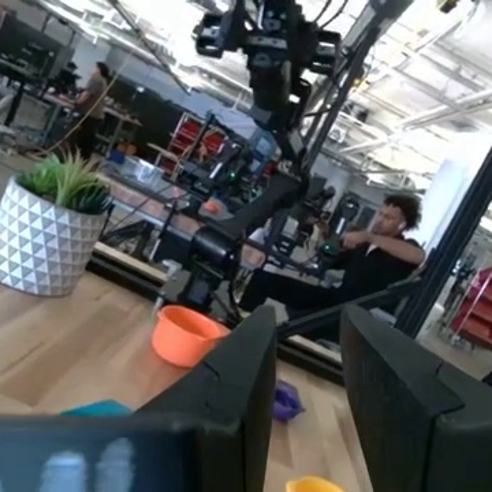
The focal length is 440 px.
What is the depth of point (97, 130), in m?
4.904
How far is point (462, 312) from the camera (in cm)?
487.5
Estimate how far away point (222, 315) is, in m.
0.794
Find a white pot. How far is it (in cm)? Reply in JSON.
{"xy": [43, 237], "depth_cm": 56.6}
